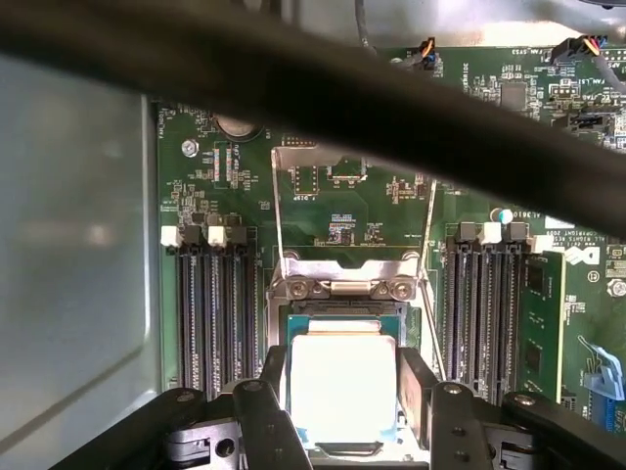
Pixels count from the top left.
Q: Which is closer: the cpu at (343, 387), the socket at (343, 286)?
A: the cpu
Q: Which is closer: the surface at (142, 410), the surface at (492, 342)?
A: the surface at (142, 410)
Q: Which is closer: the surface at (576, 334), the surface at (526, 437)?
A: the surface at (526, 437)
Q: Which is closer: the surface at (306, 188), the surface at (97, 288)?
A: the surface at (97, 288)
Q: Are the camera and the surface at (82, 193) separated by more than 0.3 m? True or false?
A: false
